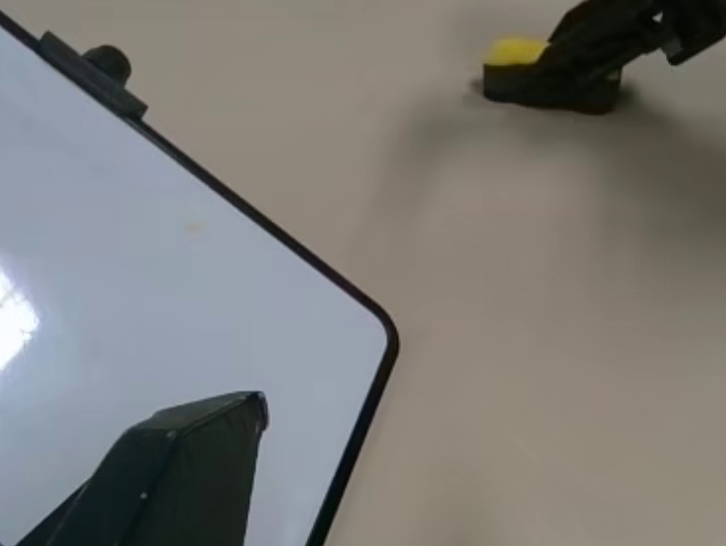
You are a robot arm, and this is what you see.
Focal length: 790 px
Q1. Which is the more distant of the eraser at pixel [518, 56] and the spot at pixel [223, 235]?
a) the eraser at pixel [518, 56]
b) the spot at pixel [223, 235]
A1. a

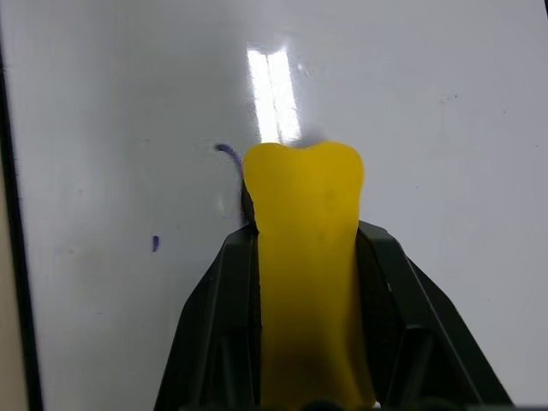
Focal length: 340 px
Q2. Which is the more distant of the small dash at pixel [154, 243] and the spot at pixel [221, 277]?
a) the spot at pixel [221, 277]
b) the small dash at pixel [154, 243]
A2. b

